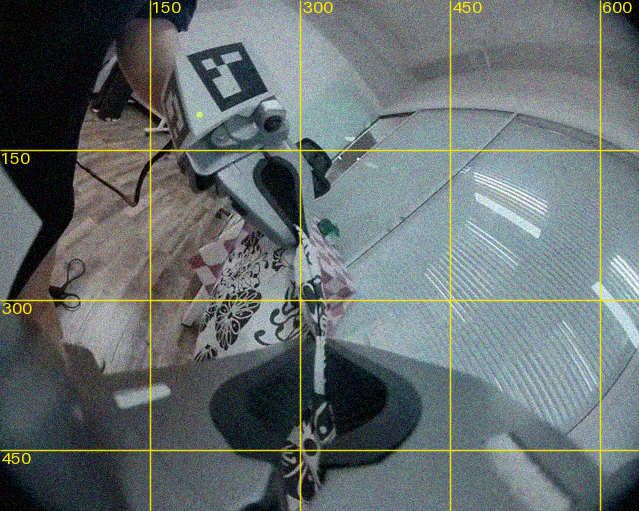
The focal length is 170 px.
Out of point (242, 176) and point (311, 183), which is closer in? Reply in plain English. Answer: Point (242, 176), by the look of it.
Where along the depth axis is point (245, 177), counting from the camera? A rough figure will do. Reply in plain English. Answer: About 5 inches.
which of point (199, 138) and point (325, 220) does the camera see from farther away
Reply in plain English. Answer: Point (325, 220), I'd say.
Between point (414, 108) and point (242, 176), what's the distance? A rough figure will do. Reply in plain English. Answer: That's roughly 97 inches.
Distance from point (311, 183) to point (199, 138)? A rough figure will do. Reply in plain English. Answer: Around 5 inches, point to point.
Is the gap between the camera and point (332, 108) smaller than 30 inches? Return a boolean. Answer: false
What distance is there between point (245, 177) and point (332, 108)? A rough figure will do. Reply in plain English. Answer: Roughly 111 inches.
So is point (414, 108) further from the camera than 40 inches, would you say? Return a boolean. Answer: true
